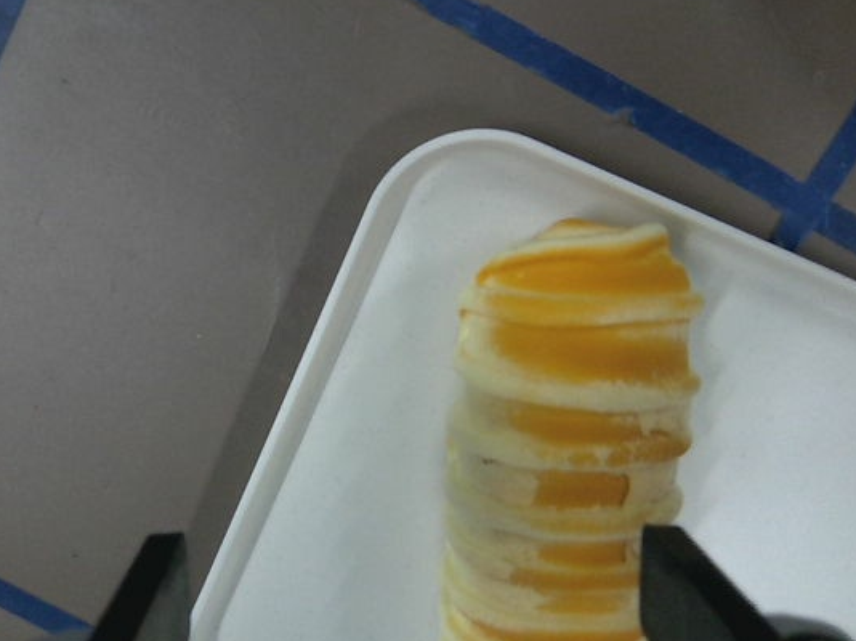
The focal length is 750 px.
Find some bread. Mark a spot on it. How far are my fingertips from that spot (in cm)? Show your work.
Where the fingertips would meet: at (409, 545), depth ≈ 16.0 cm
Bread: at (576, 420), depth ≈ 19.0 cm
Ahead = object depth - fingertip depth = 19.0 - 16.0 = 3.0 cm
Right of the fingertips ≈ 4.5 cm
Down from the fingertips ≈ -2.1 cm
Distance = sqrt(ahead^2 + right^2 + down^2) = sqrt(3.0^2 + 4.5^2 + (-2.1)^2) = 5.8 cm
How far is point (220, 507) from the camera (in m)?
0.244
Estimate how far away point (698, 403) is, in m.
0.229
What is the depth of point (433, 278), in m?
0.226
